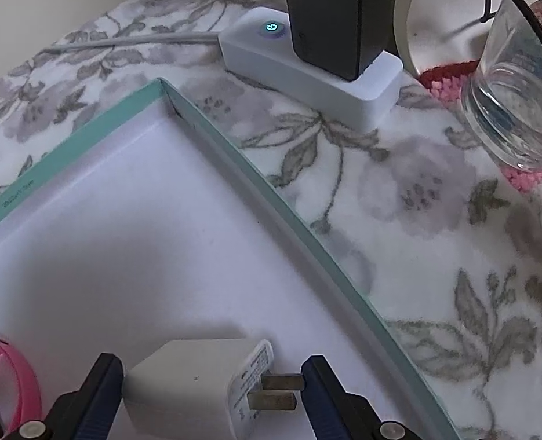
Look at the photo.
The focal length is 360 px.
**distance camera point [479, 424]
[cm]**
About 12.3 cm.

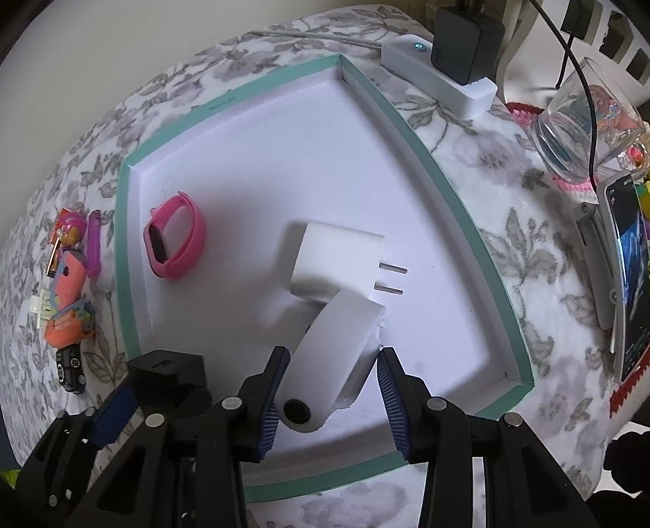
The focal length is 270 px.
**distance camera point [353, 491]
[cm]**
About 12.1 cm.

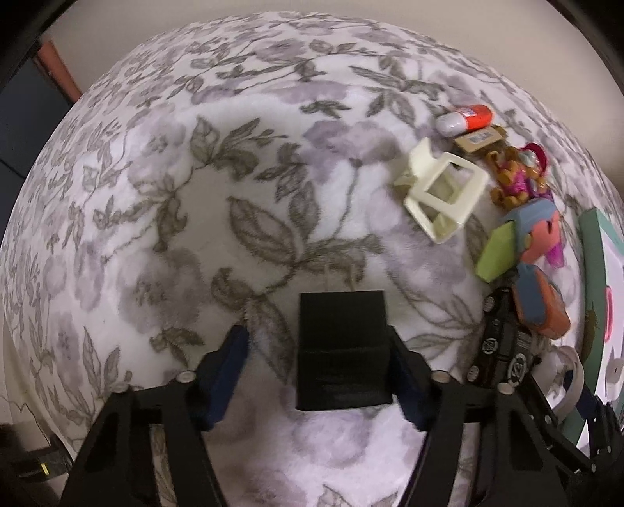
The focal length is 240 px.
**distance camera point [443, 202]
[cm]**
About 10.6 cm.

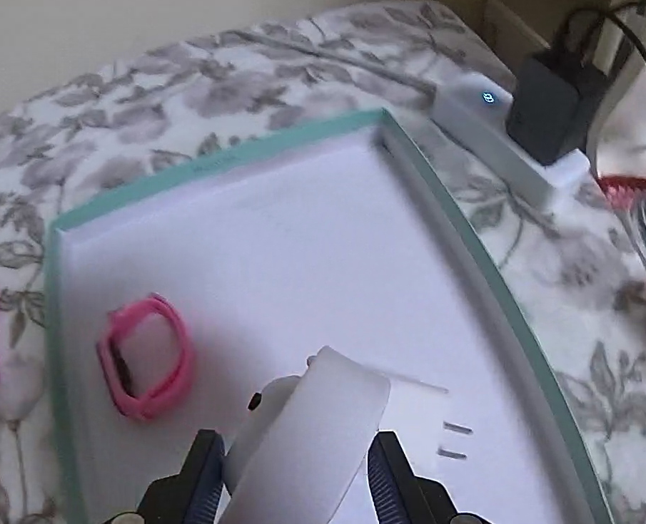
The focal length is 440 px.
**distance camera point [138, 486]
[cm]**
About 18.1 cm.

